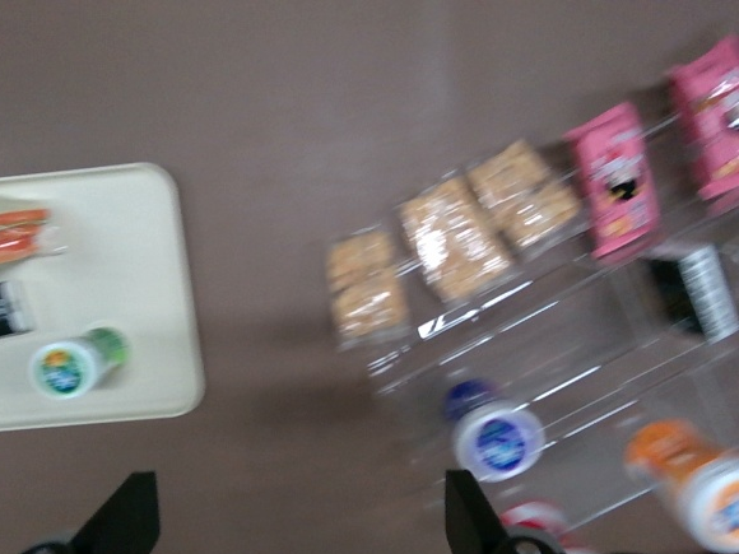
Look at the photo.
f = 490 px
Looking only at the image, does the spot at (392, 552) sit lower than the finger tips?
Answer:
Yes.
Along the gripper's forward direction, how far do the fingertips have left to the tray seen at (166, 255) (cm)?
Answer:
Around 36.6 cm to go.
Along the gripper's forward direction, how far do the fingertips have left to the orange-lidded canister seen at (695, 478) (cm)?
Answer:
Around 15.1 cm to go.
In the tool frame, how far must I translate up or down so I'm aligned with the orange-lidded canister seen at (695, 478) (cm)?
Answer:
The gripper's vertical error to the orange-lidded canister seen at (695, 478), expressed in its own frame, is 7.7 cm down.
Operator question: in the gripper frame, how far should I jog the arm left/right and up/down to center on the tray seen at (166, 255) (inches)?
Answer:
The sideways and vertical offset from the gripper's axis to the tray seen at (166, 255) is 6.7 in to the left and 2.4 in up.
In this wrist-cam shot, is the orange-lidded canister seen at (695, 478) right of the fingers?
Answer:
yes
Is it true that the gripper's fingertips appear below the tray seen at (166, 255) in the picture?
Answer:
Yes.
